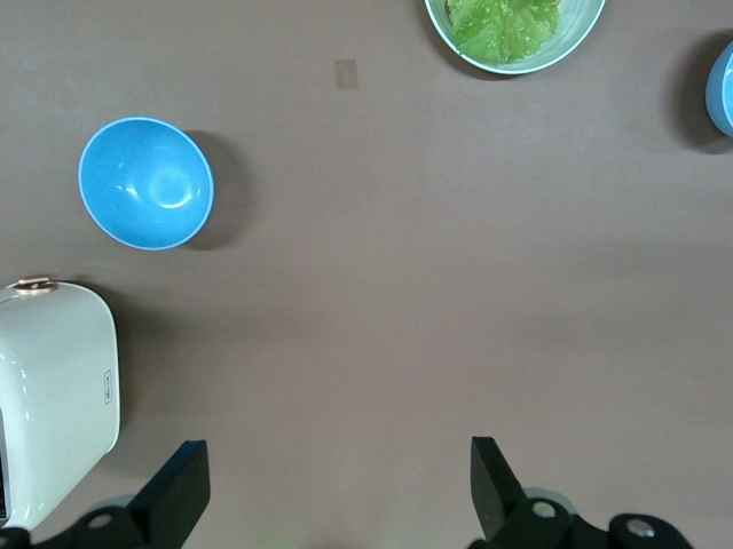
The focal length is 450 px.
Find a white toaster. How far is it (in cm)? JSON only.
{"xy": [60, 380], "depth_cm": 43.5}
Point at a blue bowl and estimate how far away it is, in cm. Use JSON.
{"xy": [146, 182], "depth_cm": 49.5}
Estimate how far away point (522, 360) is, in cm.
57.8
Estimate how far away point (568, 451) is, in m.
0.614
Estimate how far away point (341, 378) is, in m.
0.573
